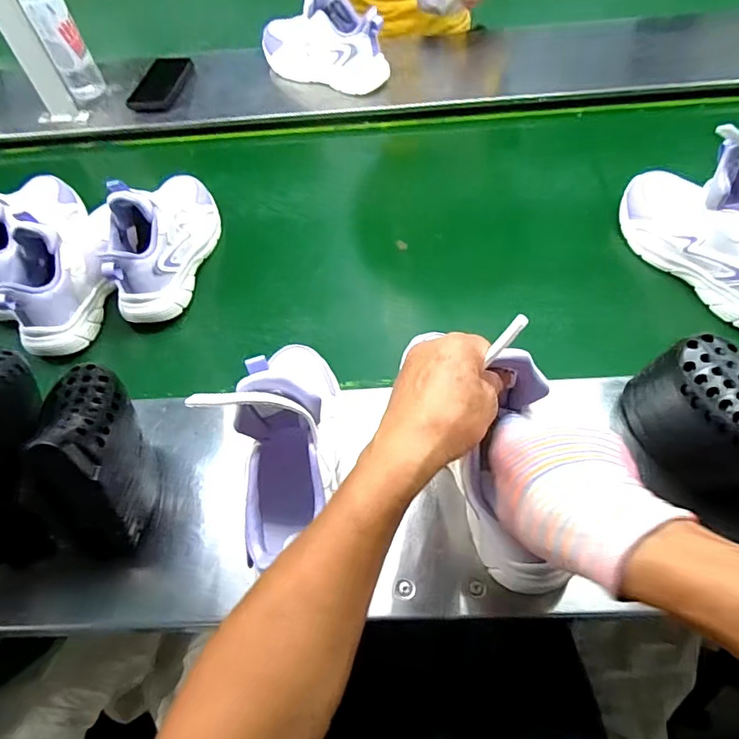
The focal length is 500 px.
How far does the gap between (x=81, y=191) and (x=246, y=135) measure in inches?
13.41

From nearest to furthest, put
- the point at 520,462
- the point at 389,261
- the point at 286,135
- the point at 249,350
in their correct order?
the point at 520,462 → the point at 249,350 → the point at 389,261 → the point at 286,135

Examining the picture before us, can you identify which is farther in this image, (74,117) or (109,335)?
(74,117)

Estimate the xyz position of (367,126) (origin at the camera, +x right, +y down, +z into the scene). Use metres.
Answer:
(-0.002, -0.414, 0.897)

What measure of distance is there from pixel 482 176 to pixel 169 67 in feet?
2.055

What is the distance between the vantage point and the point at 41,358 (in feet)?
2.139

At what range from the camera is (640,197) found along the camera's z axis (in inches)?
26.46

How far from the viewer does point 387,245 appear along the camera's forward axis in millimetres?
710

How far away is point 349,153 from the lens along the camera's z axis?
85.9 centimetres

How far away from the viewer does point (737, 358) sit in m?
0.391

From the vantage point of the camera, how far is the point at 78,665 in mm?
648

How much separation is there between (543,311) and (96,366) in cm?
52.6

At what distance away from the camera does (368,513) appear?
284 millimetres

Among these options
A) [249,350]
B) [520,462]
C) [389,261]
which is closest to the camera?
[520,462]

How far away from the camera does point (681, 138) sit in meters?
0.810

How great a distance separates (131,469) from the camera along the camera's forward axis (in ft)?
1.453

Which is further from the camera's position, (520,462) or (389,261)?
(389,261)

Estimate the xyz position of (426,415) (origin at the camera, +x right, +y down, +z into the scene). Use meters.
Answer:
(0.036, 0.029, 0.314)

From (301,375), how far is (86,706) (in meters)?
0.524

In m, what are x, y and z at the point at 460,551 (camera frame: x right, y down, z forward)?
(0.093, 0.186, 0.500)

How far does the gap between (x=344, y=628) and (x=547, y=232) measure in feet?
2.009

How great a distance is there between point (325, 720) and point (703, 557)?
214mm
